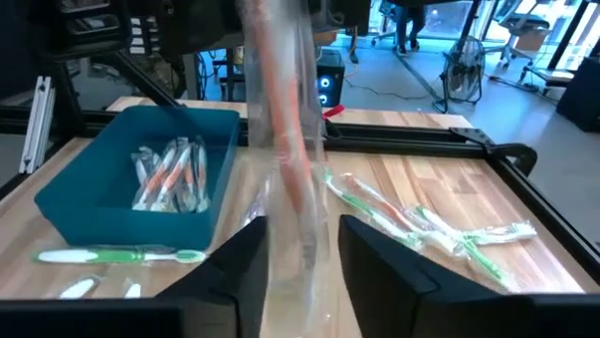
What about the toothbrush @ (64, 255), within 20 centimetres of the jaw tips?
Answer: nope
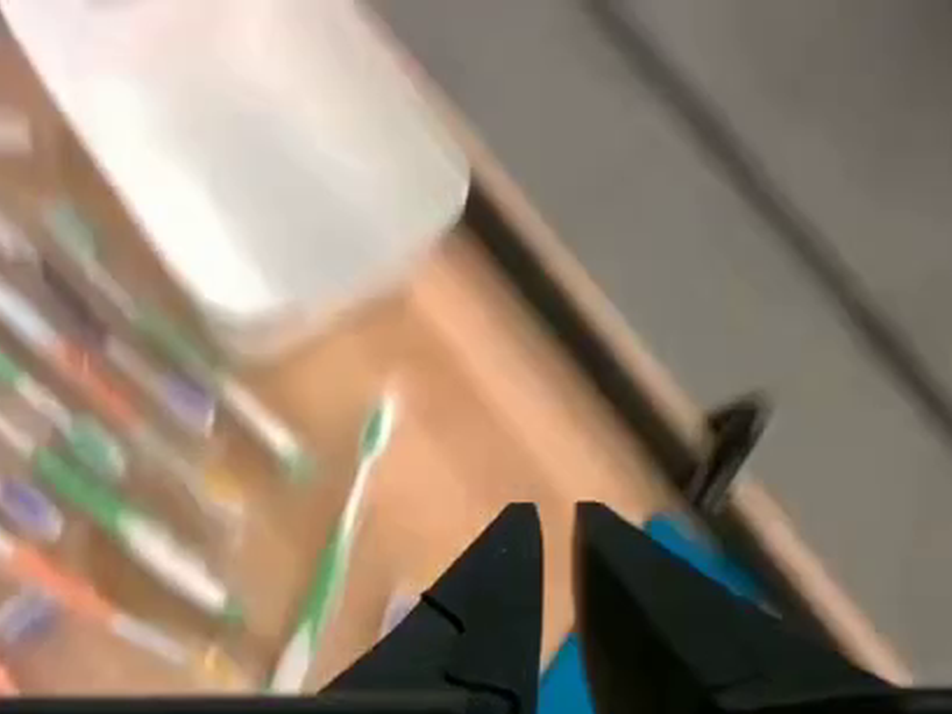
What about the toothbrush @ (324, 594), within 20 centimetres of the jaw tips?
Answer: nope
